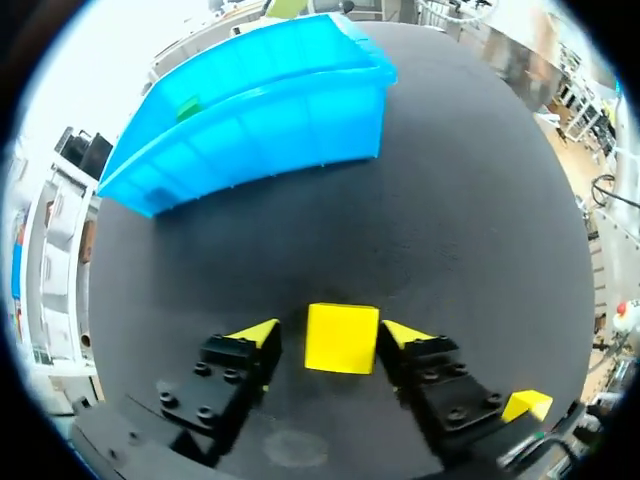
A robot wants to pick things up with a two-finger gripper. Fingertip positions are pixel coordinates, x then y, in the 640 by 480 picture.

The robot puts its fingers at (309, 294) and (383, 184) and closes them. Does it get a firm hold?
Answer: No

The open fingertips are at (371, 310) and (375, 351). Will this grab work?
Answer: No

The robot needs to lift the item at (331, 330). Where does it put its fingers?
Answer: [[296, 328], [393, 331]]

